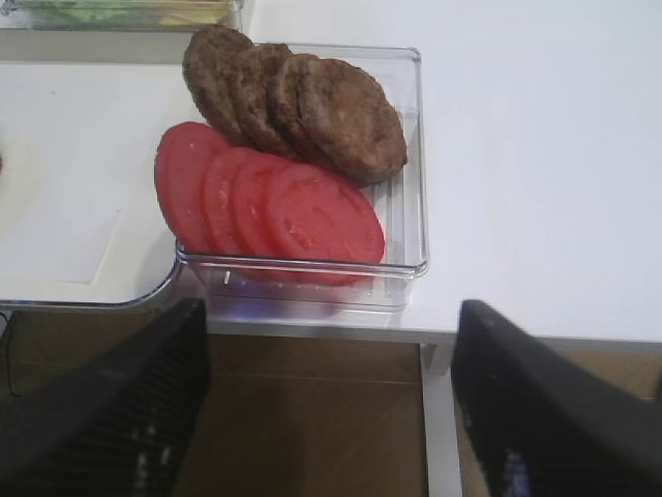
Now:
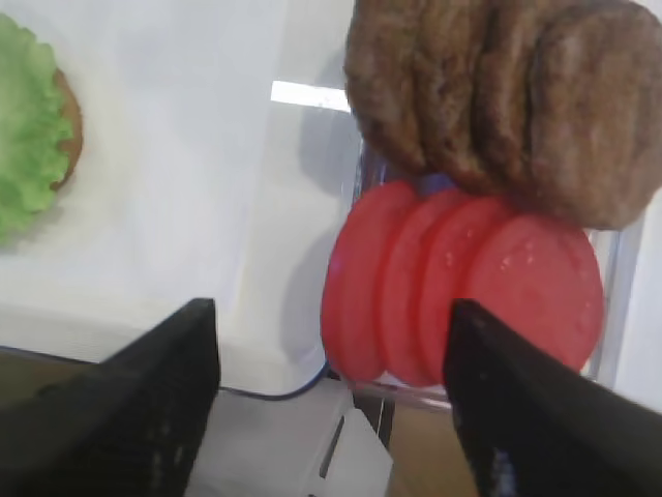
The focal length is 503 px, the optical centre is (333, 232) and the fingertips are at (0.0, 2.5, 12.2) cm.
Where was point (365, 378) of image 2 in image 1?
[199, 250]
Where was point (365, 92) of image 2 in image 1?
[194, 71]
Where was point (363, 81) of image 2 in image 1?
[192, 66]
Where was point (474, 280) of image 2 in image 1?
[275, 192]
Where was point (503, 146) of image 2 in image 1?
[283, 110]
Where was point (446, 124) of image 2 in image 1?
[247, 98]
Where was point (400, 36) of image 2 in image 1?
[218, 59]
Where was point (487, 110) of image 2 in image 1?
[272, 95]
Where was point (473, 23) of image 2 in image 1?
[262, 64]
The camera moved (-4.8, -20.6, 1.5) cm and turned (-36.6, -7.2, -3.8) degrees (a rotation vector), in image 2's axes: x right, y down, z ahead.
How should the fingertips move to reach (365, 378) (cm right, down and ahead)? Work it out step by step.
In image 1: (199, 250)
Lens distortion: small
Corrected for the turn = (199, 250) rotated by (36.6, 7.2, 3.8) degrees = (257, -119)
Disparity in y = -119 - 378 = -497 px
Pixels from centre = -119 - 232 = -351 px
Depth = (focal length * move down - pixels from centre * move ahead) / disparity = (503 * (-20.6) - (-351) * 1.5) / (-497) = (-10361.8 - (-526.5)) / (-497) = -9835.3 / (-497) = 19.8 cm
Right of the camera = (x - centre x) * depth / focal length = (365 - 333) * 19.8 / 503 = 1.3 cm
Down from the camera = (y - centre y) * depth / focal length = (378 - 232) * 19.8 / 503 = 5.7 cm
From the fingertips = (right, down, depth) - fingertips = (1.3, 5.7, 19.8) - (0.0, 2.5, 12.2) = (1.3, 3.2, 7.6) cm
Between the fingers? no
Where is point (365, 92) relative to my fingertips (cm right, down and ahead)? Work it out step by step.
In image 1: (194, 71)
Lens distortion: small
Corrected for the turn = (194, 71) rotated by (36.6, 7.2, 3.8) degrees = (230, -465)
Disparity in y = -465 - 92 = -557 px
Pixels from centre = -465 - 232 = -697 px
Depth = (focal length * move down - pixels from centre * move ahead) / disparity = (503 * (-20.6) - (-697) * 1.5) / (-557) = (-10361.8 - (-1045.5)) / (-557) = -9316.3 / (-557) = 16.7 cm
Right of the camera = (x - centre x) * depth / focal length = (365 - 333) * 16.7 / 503 = 1.1 cm
Down from the camera = (y - centre y) * depth / focal length = (92 - 232) * 16.7 / 503 = -4.6 cm
From the fingertips = (right, down, depth) - fingertips = (1.1, -4.6, 16.7) - (0.0, 2.5, 12.2) = (1.1, -7.1, 4.5) cm
Between the fingers? no
